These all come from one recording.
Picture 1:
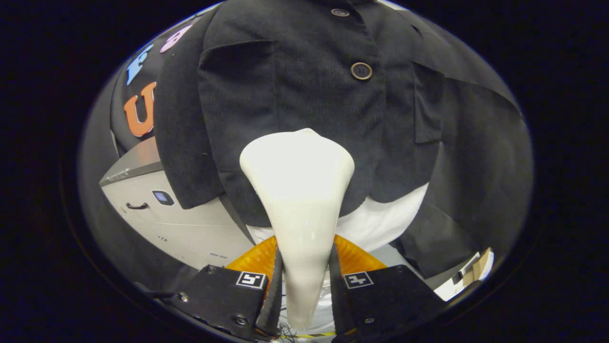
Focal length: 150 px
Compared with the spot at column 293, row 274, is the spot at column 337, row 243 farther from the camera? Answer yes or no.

Yes.

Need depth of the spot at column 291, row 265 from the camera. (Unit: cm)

9.5 cm.

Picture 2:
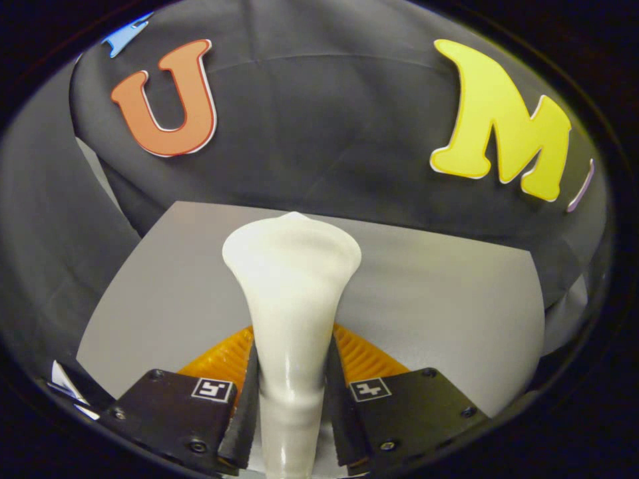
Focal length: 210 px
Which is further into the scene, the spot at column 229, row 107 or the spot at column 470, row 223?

The spot at column 470, row 223.

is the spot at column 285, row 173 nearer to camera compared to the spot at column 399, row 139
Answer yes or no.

No.

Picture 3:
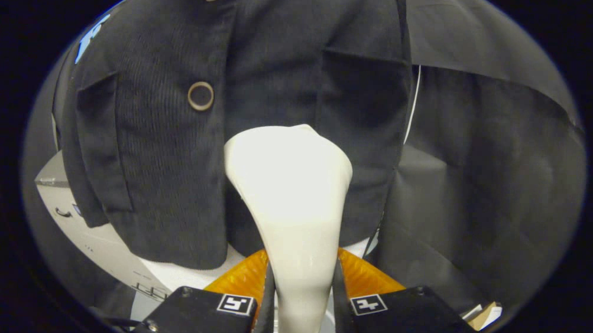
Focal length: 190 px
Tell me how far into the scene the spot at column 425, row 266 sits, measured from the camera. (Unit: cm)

56.1 cm.

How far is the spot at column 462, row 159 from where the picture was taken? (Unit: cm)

46.0 cm.

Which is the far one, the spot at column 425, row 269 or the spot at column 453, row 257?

The spot at column 425, row 269.

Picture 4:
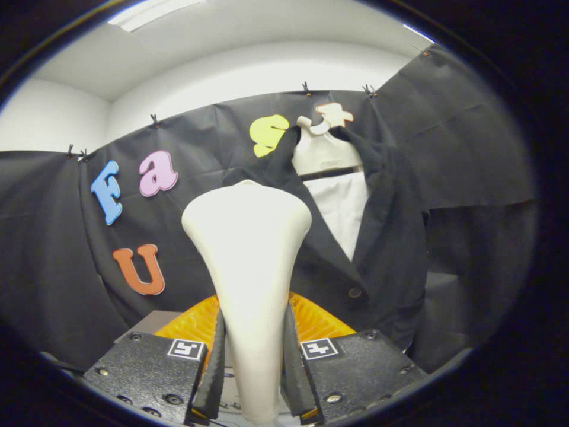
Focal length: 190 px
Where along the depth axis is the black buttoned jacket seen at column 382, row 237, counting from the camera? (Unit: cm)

30.2 cm.

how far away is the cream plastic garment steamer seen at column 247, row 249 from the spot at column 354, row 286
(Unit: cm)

23.7 cm.

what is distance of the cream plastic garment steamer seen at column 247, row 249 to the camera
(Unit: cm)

11.4 cm.

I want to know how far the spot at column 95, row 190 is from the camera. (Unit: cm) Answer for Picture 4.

60.0 cm.

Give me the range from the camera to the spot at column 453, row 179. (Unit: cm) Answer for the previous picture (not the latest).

50.2 cm.

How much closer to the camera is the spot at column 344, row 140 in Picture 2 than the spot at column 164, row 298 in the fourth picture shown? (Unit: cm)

39.0 cm.

